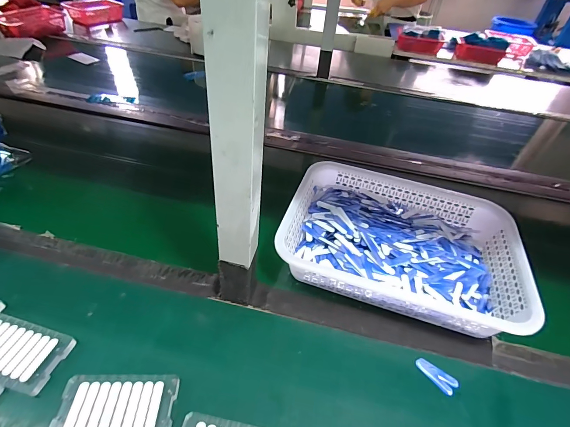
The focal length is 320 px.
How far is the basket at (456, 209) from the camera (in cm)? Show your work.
Opposite edges: (275, 232), (545, 318)
True size ≈ 46.7 cm
Apparent size = √((545 − 275)² + (318 − 232)²) = 283 px
Distance from the camera = focal length × true size / apparent size = 320 × 46.7 / 283 = 52.8 cm
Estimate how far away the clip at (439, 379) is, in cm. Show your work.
Opposite edges: (417, 359), (453, 392)
True size ≈ 6.5 cm
Apparent size = √((453 − 417)² + (392 − 359)²) = 49 px
Distance from the camera = focal length × true size / apparent size = 320 × 6.5 / 49 = 42.4 cm
